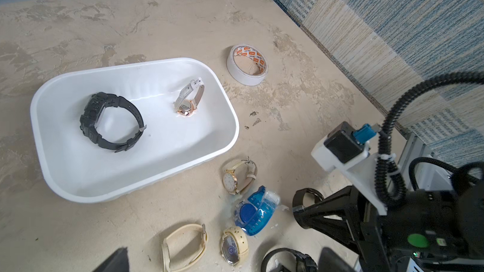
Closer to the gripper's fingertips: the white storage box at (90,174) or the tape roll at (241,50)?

The white storage box

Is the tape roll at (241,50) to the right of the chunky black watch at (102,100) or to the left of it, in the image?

Right

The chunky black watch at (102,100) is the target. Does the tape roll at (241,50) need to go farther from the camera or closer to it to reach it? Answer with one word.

Closer

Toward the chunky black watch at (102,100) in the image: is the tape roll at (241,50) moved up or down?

Down

